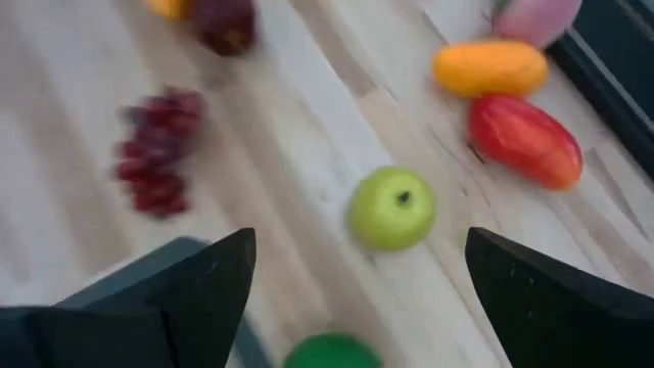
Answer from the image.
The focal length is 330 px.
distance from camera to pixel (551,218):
34 centimeters
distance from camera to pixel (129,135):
34 centimeters
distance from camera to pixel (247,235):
10 centimeters
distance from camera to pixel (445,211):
33 centimeters
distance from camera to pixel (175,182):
31 centimeters
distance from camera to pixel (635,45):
37 centimeters
